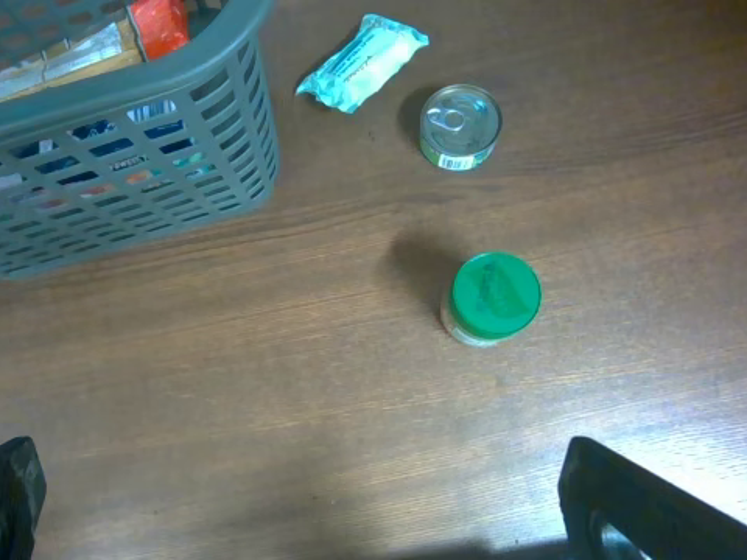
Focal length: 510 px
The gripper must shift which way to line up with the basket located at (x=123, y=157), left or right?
left
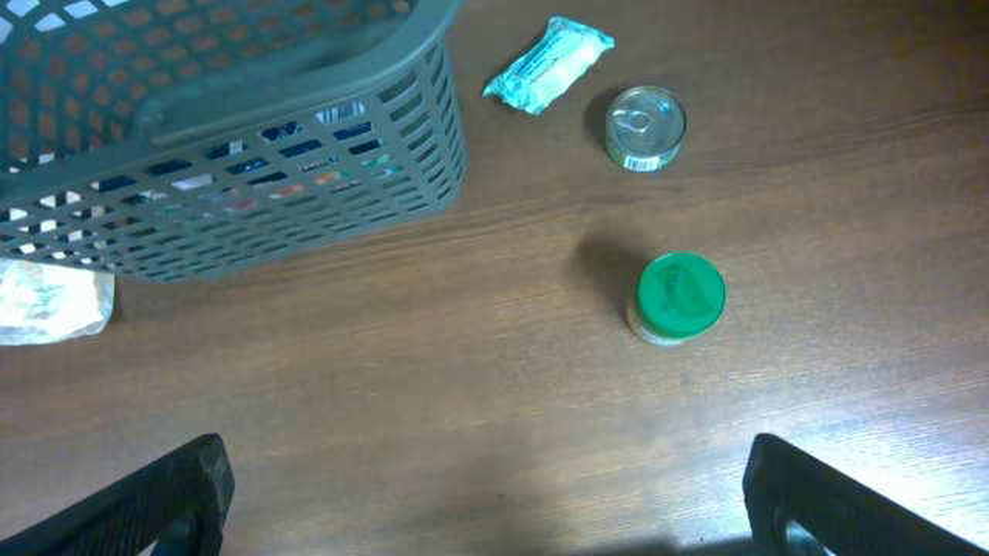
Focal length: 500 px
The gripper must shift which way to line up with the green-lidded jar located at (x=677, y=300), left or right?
right
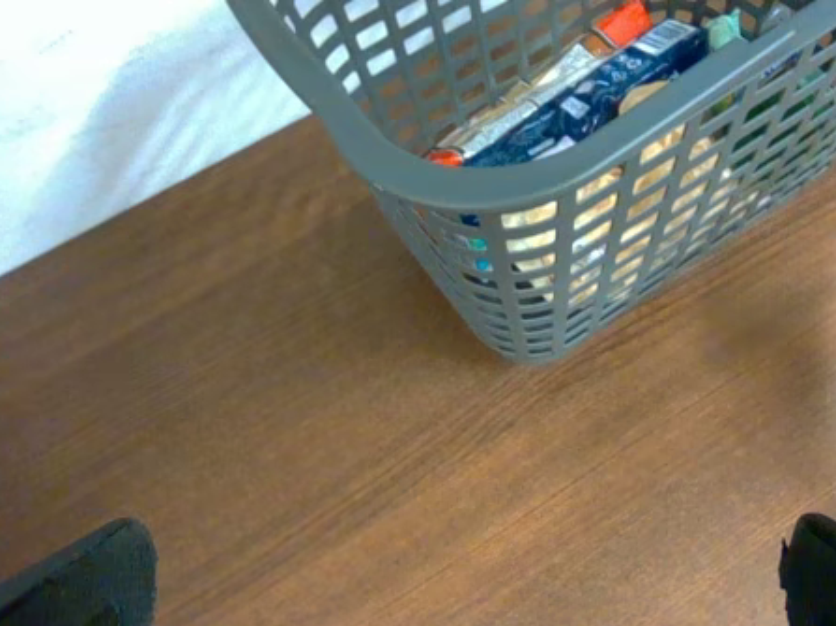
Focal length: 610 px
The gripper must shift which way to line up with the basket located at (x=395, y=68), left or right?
left
